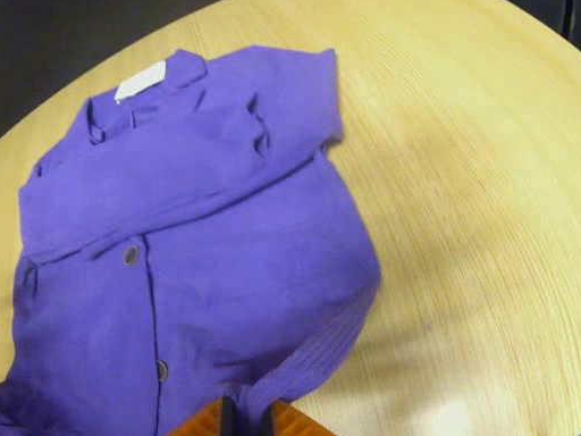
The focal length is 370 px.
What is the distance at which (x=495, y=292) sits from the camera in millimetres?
227

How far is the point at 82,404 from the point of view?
263 millimetres

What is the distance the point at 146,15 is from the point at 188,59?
7.67 inches

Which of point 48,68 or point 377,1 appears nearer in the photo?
point 377,1

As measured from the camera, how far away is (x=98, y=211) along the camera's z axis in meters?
0.356

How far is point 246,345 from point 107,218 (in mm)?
213

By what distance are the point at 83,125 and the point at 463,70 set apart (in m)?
0.494

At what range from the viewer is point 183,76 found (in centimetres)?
43.2

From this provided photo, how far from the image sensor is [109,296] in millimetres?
308

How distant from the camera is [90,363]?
28.1 centimetres

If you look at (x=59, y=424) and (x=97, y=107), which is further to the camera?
(x=97, y=107)

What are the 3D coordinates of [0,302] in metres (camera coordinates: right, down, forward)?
(-0.403, 0.127, 0.380)

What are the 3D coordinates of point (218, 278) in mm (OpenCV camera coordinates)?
(-57, 55, 286)

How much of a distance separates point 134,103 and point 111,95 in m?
0.067

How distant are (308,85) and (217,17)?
0.293 meters

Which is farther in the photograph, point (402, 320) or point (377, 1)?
point (377, 1)

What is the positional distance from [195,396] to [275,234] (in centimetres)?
16.0

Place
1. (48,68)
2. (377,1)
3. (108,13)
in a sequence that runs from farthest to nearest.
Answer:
(48,68) > (108,13) > (377,1)

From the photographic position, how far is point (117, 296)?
304 millimetres

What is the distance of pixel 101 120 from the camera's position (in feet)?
1.505

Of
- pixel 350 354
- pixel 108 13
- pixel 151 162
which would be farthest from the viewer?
pixel 108 13

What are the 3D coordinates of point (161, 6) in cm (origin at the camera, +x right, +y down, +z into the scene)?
(-19.7, -41.9, 49.8)

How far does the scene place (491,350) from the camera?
209mm
